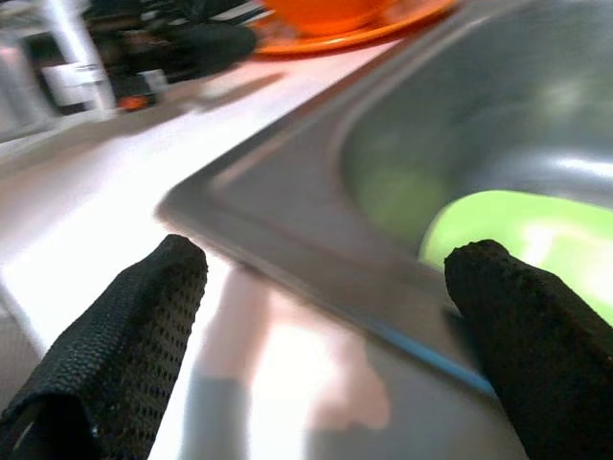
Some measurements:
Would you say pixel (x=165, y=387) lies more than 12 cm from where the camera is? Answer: no
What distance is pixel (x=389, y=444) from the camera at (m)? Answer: roughly 0.089 m
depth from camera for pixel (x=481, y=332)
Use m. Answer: roughly 0.086 m
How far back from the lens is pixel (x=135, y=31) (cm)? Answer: roughly 24.2 cm
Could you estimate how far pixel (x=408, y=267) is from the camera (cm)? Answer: roughly 12.1 cm
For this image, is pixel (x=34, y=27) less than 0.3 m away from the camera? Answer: yes
